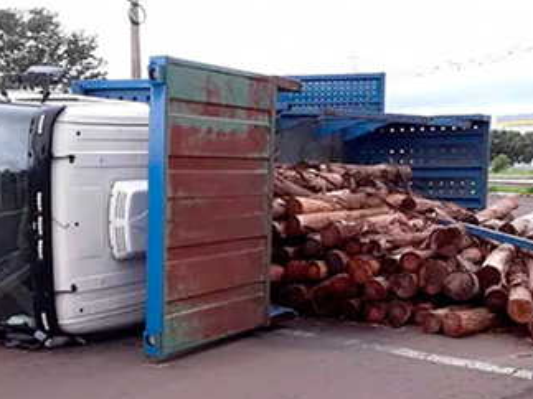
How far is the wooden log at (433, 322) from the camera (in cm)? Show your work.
Edge pixels: (423, 331), (449, 308)
Physical size: about 35.8 cm
Apparent size = sqrt((449 - 423)^2 + (331 - 308)^2) = 35 px
Focal length: about 880 px
Distance from the camera = focal length * physical size / apparent size = 880 * 35.8 / 35 = 900.1 cm
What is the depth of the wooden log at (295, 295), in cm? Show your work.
Edge pixels: (276, 295), (309, 295)
Physical size: about 36.8 cm
Apparent size = 309 - 276 = 33 px
Distance from the camera = focal length * physical size / apparent size = 880 * 36.8 / 33 = 981.3 cm
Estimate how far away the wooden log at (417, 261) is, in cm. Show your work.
Edge pixels: (400, 256), (433, 256)
Physical size: about 34.5 cm
Apparent size = 433 - 400 = 33 px
Distance from the camera = focal length * physical size / apparent size = 880 * 34.5 / 33 = 920.0 cm
